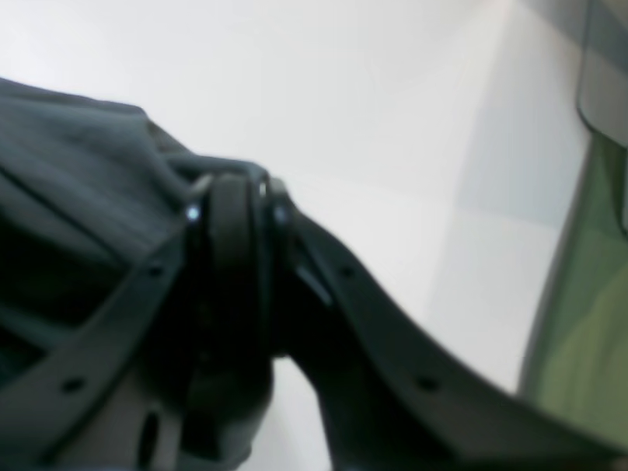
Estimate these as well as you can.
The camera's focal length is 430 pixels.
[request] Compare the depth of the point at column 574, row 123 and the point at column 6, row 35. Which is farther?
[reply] point at column 574, row 123
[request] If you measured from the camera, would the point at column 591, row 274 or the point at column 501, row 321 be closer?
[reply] point at column 501, row 321
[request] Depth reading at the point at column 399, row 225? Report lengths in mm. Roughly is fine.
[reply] 323
